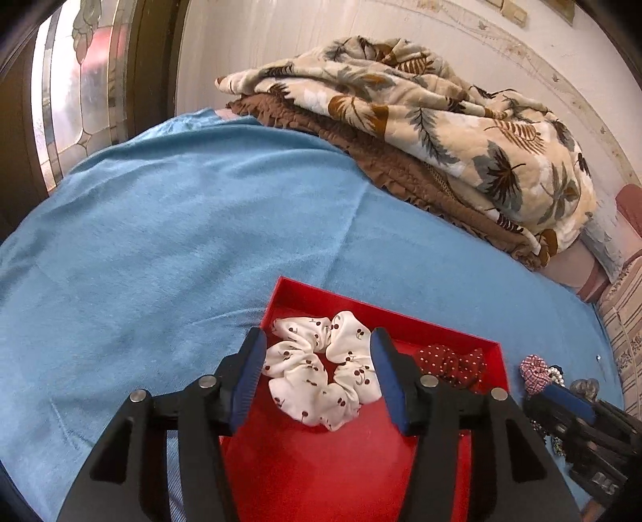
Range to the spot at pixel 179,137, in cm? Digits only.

34.1

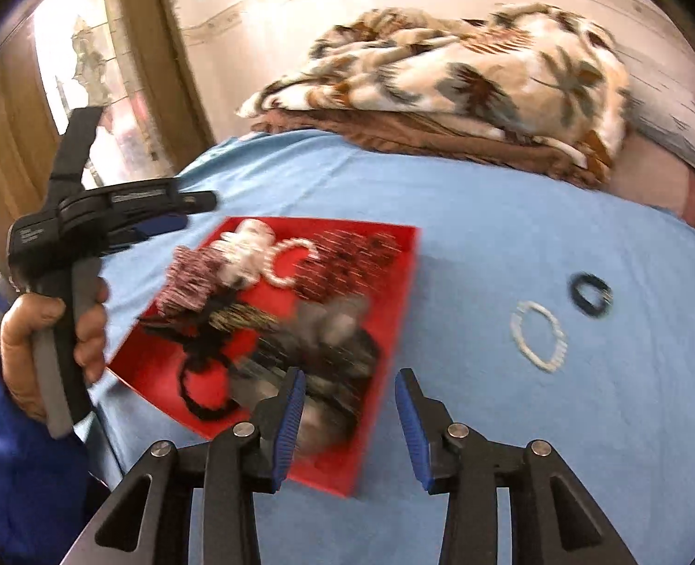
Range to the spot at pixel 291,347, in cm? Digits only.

17.1

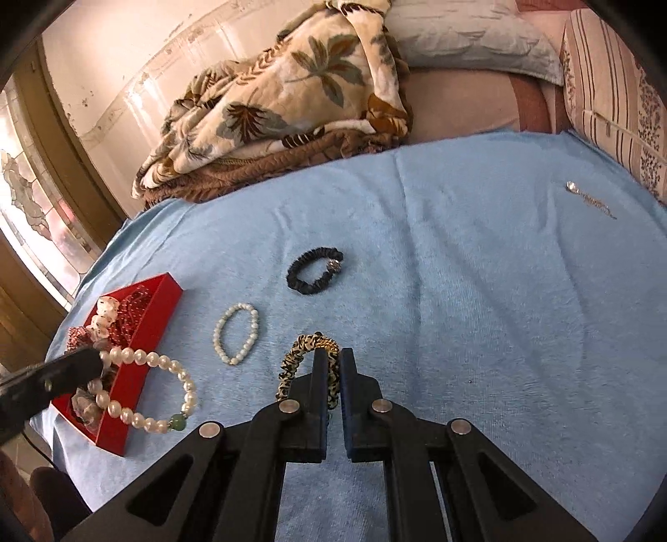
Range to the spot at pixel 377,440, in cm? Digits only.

6.6

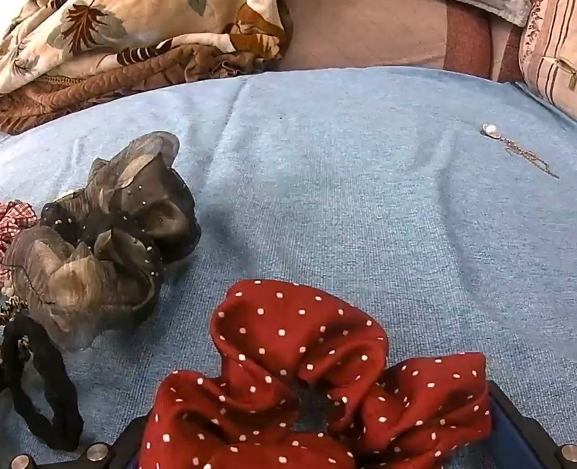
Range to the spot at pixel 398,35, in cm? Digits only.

41.1

